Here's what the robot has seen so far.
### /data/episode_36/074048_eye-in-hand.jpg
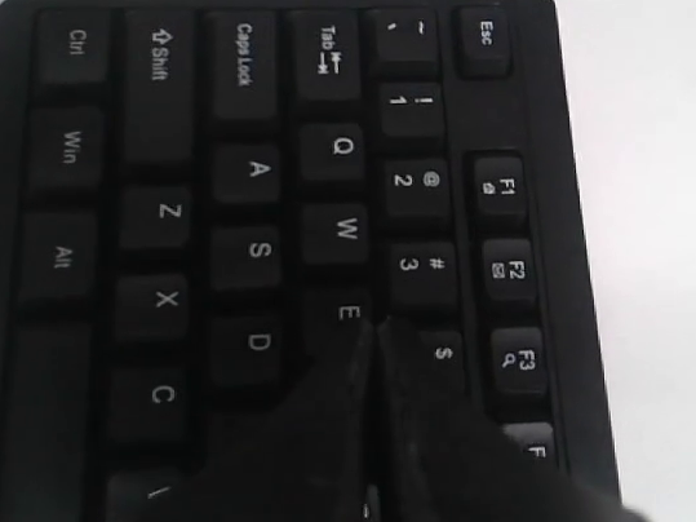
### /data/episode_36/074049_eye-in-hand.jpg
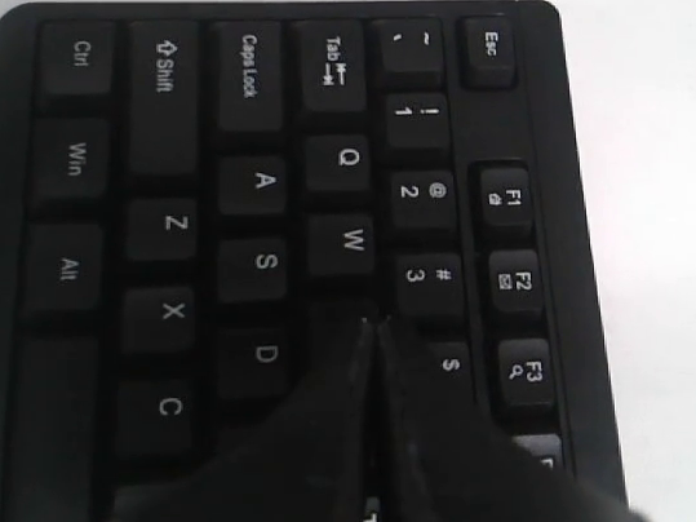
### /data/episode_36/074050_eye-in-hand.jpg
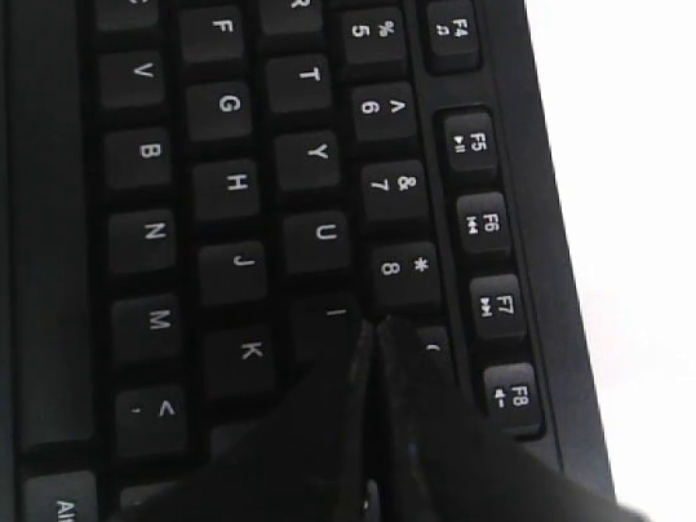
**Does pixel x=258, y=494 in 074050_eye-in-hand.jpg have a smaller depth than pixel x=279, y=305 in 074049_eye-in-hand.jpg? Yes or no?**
Yes.

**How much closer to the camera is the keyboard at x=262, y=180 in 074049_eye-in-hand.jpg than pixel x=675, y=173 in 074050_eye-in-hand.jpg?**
1.2 inches.

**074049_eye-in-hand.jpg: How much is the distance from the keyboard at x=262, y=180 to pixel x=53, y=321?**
About 2.0 inches.

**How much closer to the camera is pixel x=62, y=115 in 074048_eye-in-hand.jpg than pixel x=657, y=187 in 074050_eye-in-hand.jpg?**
1.1 inches.

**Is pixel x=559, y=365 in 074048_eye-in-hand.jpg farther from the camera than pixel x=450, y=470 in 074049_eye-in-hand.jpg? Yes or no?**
Yes.

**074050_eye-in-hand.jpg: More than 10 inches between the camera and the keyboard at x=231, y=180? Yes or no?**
No.

